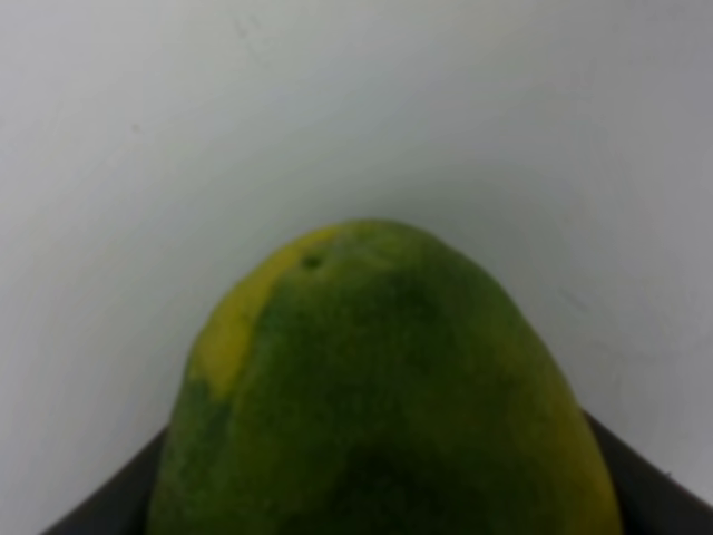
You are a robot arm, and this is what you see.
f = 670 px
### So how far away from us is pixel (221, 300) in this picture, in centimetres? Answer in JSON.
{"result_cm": 10.3}

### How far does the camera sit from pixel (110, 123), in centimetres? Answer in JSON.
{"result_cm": 9.4}

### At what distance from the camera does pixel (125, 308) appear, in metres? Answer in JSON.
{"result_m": 0.108}

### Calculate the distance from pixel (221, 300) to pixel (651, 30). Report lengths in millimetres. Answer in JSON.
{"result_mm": 74}

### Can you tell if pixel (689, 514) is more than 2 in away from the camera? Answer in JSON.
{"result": true}

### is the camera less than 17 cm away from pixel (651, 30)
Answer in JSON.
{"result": true}

